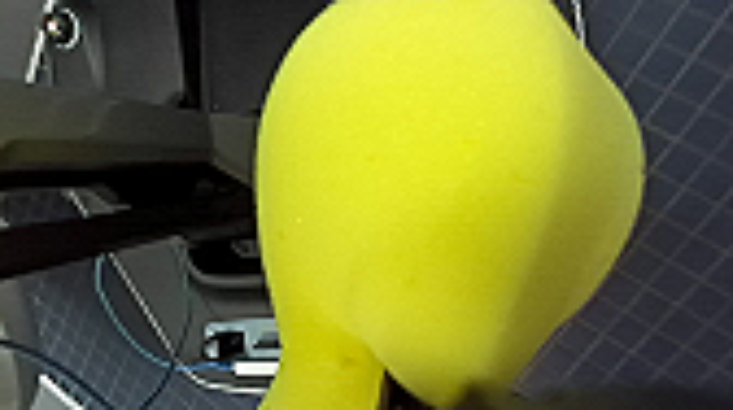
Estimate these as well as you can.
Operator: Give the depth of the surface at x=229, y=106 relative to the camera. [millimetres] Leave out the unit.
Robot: 469
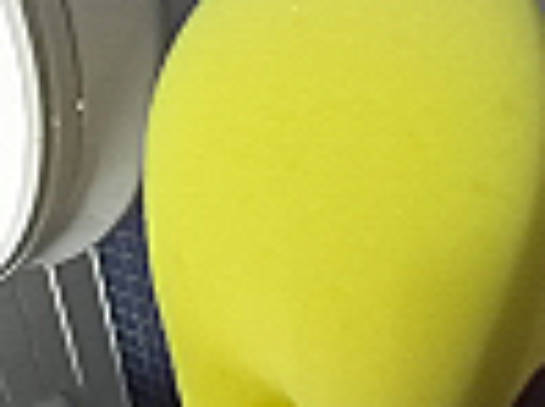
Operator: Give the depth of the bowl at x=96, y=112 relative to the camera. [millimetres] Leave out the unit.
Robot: 270
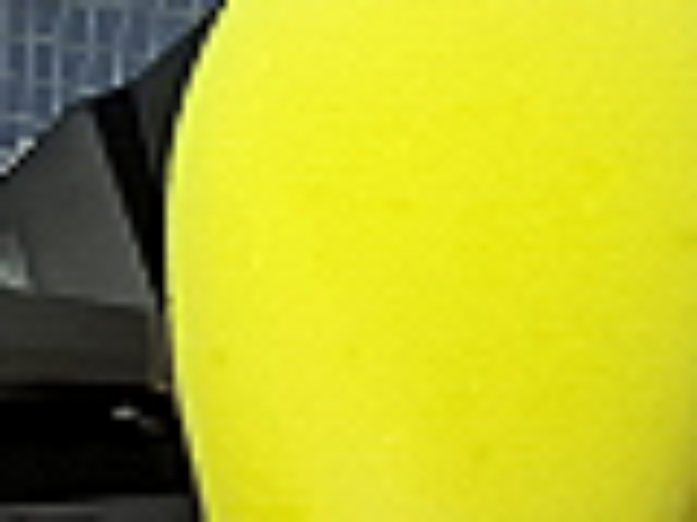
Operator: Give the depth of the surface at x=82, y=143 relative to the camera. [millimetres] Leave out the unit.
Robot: 549
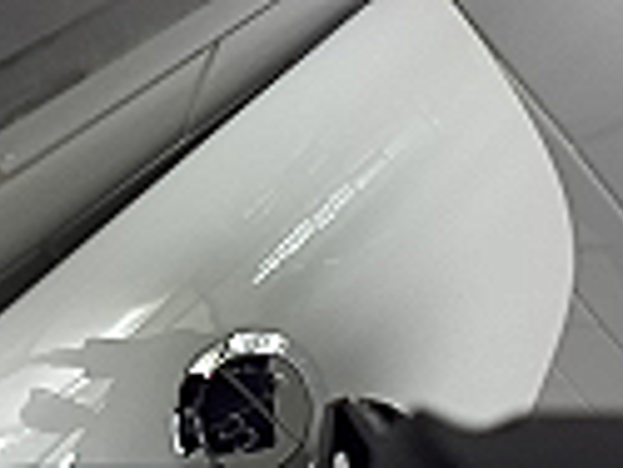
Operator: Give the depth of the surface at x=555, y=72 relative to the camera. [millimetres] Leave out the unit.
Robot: 295
